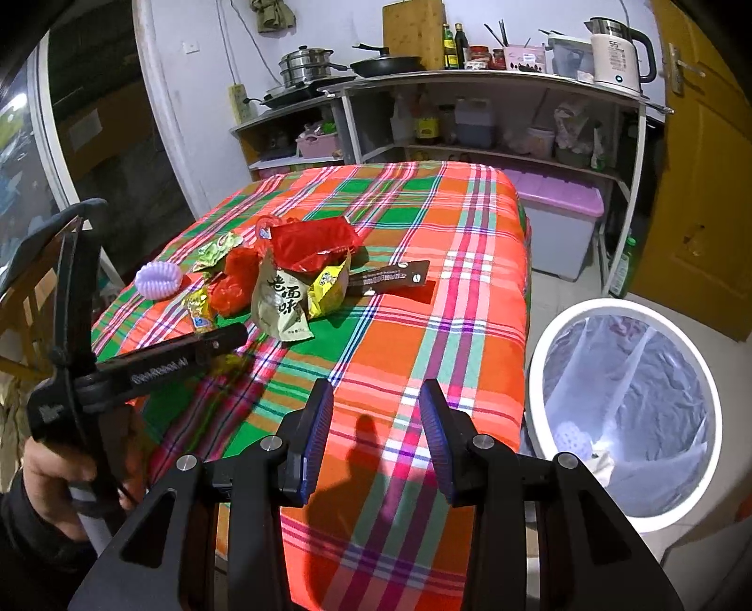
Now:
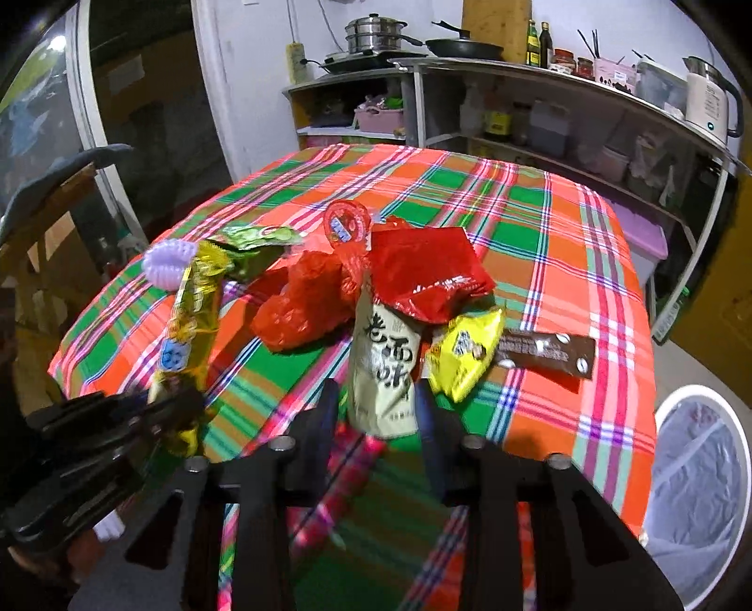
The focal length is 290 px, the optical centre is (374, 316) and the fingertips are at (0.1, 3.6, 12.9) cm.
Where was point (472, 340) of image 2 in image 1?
[331, 276]
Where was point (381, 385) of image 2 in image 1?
[281, 313]
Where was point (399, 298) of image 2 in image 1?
[292, 264]
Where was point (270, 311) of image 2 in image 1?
[219, 289]
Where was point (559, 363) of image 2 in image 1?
[400, 281]
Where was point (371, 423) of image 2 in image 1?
[274, 335]
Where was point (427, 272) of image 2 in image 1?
[311, 246]
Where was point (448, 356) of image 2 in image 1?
[317, 288]
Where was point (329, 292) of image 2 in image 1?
[251, 269]
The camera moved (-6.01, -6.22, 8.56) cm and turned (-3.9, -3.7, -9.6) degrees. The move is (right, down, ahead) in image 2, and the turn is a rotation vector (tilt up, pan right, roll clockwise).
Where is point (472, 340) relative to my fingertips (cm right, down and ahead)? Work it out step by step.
Match in image 1: (331, 276)
Lens distortion: small
Without the rotation = (331, 276) rotated by (3.9, 3.7, 9.6) degrees = (358, 251)
Disparity in x = 358 − 472 = -114 px
Pixels from centre = 358 − 374 = -16 px
Depth = (focal length × move right − pixels from centre × move ahead) / disparity = (290 × (-6.01) − (-16) × 8.56) / (-114) = (-1742.9 − (-136.96)) / (-114) = -1605.94 / (-114) = 14.1 cm
Right of the camera ≈ 5.0 cm
Down from the camera ≈ 1.3 cm
Offset = (right, down, depth) − fingertips = (5.0, 1.3, 14.1) − (0.1, 3.6, 12.9) = (4.9, -2.3, 1.2) cm
Between the fingers? no
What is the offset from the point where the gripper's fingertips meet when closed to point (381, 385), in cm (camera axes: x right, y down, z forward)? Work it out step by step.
Match in image 1: (281, 313)
Lens distortion: small
Without the rotation = (281, 313) rotated by (3.9, 3.7, 9.6) degrees = (304, 280)
Disparity in y = 280 − 385 = -105 px
Pixels from centre = 280 − 316 = -36 px
Depth = (focal length × move down − pixels from centre × move ahead) / disparity = (290 × (-6.22) − (-36) × 8.56) / (-105) = (-1803.8 − (-308.16)) / (-105) = -1495.64 / (-105) = 14.2 cm
Right of the camera = (x − centre x) × depth / focal length = (381 − 374) × 14.2 / 290 = 0.3 cm
Down from the camera = (y − centre y) × depth / focal length = (385 − 316) × 14.2 / 290 = 3.4 cm
Offset = (right, down, depth) − fingertips = (0.3, 3.4, 14.2) − (0.1, 3.6, 12.9) = (0.2, -0.2, 1.3) cm
Between the fingers? maybe
